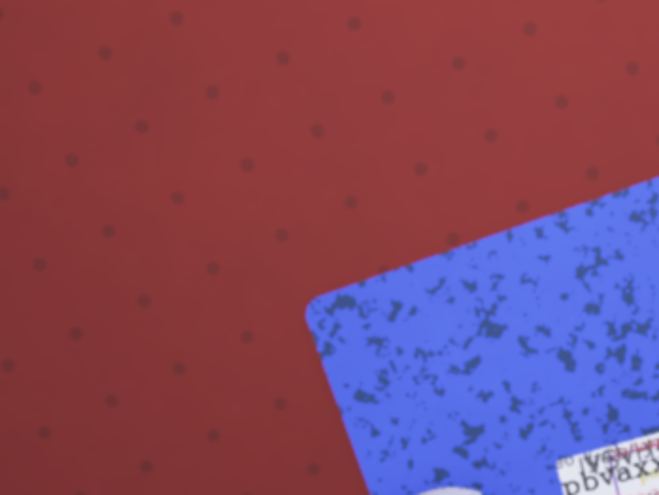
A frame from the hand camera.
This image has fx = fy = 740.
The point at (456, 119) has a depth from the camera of 15 inches.
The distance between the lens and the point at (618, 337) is 14 inches.
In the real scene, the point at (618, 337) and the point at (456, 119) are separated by 5 inches, point to point.
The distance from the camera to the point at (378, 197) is 15 inches.
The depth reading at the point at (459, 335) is 15 inches.
